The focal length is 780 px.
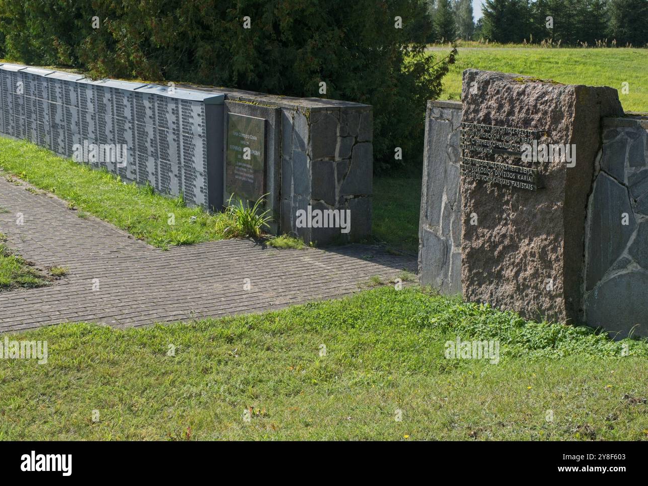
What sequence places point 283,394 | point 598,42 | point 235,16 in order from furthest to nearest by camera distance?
point 598,42 > point 235,16 > point 283,394

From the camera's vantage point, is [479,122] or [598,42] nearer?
[479,122]

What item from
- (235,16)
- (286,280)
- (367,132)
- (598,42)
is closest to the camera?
(286,280)

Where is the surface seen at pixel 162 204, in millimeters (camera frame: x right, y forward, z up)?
(-2466, 11849, 582)

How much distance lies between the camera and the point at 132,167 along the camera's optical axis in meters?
13.2

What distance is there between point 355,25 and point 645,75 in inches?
471

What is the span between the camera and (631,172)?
6182 mm

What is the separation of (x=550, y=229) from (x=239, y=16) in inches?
326

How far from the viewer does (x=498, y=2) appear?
115 feet

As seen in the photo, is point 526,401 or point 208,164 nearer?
point 526,401

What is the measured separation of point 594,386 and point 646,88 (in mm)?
17185

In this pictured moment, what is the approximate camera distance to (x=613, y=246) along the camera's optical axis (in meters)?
6.33

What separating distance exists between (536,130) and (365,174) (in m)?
3.91

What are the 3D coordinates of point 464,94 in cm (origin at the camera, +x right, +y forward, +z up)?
(131, 727, 140)

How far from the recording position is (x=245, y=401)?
18.2ft

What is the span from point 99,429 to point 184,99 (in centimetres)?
718

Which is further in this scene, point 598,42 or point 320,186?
point 598,42

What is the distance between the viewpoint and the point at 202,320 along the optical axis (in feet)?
23.6

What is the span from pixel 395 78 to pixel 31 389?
35.0 feet

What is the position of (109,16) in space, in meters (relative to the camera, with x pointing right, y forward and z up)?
(-4.29, 15.53, 4.53)

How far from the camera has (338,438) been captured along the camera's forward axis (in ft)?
15.0

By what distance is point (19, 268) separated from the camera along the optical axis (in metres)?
8.49

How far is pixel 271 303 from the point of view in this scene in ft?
25.6
